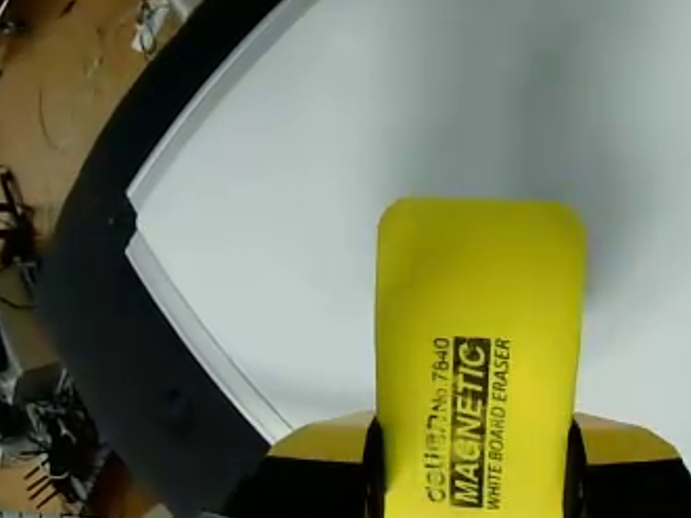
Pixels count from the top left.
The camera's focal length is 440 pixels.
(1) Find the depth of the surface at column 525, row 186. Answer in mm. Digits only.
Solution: 160
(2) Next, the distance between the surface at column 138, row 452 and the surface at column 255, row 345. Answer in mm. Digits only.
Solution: 142
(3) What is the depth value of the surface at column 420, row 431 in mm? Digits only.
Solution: 92
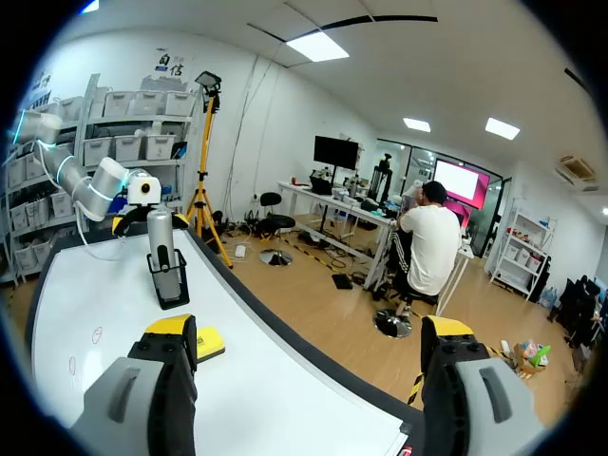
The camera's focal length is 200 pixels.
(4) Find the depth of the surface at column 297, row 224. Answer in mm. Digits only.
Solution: 2934
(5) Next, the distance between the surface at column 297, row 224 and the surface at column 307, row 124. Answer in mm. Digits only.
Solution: 1889
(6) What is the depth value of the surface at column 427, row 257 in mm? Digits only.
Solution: 1128
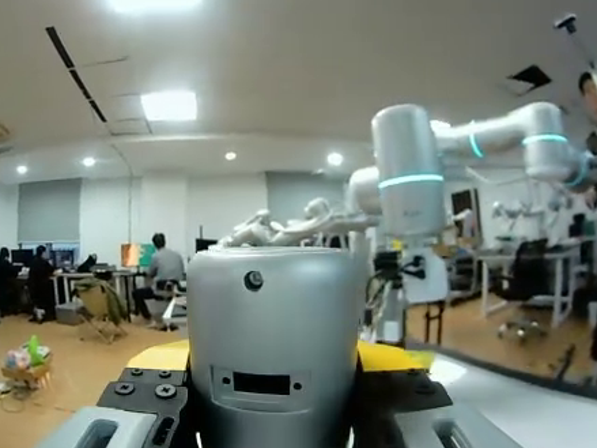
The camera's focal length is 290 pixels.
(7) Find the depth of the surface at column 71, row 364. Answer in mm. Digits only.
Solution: 1807
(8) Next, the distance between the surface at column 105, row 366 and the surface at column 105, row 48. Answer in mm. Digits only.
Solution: 2734
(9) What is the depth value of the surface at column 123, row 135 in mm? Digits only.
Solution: 3203
